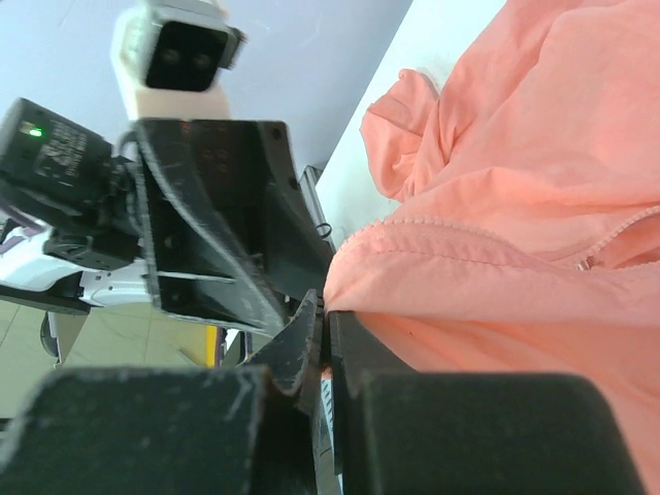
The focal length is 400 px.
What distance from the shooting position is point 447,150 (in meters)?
0.358

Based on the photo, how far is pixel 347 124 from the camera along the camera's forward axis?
730mm

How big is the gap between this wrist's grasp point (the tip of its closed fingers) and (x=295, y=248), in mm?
76

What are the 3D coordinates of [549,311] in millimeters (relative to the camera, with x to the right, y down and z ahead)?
(82, 23, 149)

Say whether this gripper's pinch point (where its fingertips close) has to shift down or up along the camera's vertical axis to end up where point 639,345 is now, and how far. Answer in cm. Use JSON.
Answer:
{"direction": "down", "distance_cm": 2.4}

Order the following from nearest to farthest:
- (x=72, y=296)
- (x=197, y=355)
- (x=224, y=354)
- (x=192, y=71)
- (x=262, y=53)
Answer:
(x=192, y=71) < (x=72, y=296) < (x=262, y=53) < (x=224, y=354) < (x=197, y=355)

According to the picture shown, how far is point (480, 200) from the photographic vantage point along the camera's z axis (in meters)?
0.239

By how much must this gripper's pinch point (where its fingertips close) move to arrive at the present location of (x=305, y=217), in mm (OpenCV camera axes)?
(-13, -36, 72)

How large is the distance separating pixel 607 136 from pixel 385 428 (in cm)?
24.4

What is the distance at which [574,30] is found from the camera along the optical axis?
0.796 feet

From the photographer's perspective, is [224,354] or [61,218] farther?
[224,354]

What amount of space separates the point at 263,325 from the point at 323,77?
1.916 feet

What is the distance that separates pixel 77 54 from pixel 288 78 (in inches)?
12.02

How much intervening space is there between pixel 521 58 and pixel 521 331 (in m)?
0.231

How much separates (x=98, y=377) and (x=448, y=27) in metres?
0.531

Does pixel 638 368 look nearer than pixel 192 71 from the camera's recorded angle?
Yes

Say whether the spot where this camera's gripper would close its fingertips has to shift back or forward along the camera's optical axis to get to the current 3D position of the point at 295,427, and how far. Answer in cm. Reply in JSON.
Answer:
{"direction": "back", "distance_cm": 10.1}

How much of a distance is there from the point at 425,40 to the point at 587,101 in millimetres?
324

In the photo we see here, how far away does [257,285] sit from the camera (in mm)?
176

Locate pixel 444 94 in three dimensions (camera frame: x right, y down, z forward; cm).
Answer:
(9.9, -13.6, 34.9)

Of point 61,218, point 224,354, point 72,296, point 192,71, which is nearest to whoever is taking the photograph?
point 192,71

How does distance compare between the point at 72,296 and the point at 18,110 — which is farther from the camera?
the point at 72,296

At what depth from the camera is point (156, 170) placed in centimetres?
18.4

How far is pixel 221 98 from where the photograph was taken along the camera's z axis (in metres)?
0.233

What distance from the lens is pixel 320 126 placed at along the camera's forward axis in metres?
0.725

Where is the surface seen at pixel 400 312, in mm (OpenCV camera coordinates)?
(22, 20, 130)

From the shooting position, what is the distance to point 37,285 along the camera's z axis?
45.2 centimetres
